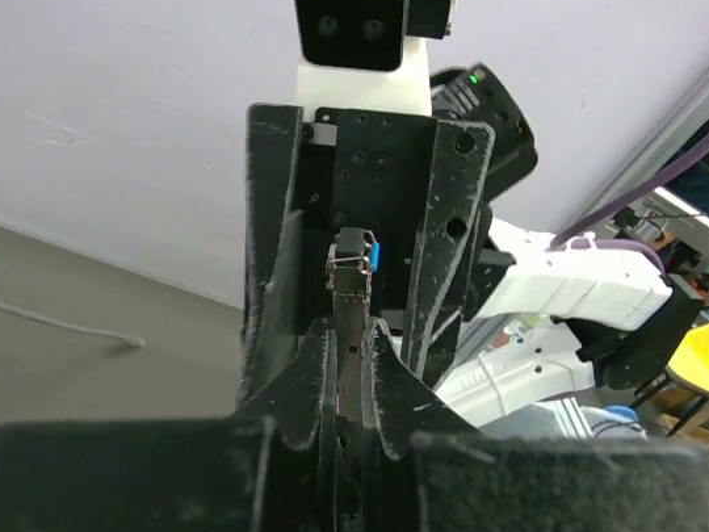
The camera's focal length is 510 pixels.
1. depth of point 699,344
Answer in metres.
2.610 metres
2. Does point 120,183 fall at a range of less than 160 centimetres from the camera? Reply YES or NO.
YES
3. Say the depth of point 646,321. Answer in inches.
17.3 inches
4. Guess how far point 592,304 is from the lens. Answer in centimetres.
41.7 centimetres
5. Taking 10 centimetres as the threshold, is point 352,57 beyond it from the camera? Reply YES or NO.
YES
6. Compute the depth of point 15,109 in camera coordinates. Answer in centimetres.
60.4 centimetres
